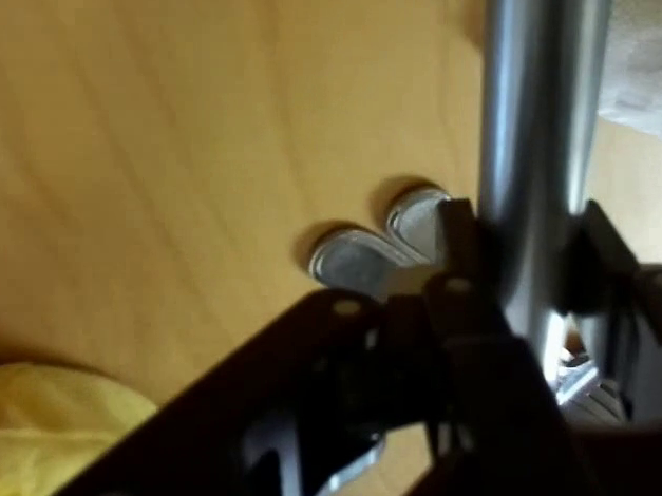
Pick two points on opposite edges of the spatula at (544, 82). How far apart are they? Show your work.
Real size ≈ 1.9 cm
Opposite edges: (485, 79), (600, 85)
Size in the image = √((600 - 485)² + (85 - 79)²) = 115 px
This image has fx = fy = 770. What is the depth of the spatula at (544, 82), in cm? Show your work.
Depth = focal length × real size / size in the image = 770 × 1.9 / 115 = 12.7 cm
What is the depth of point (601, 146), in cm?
25.4
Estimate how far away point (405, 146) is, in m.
0.232
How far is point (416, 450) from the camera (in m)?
0.323
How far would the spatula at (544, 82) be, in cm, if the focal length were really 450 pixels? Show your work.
Depth = focal length × real size / size in the image = 450 × 1.9 / 115 = 7.4 cm
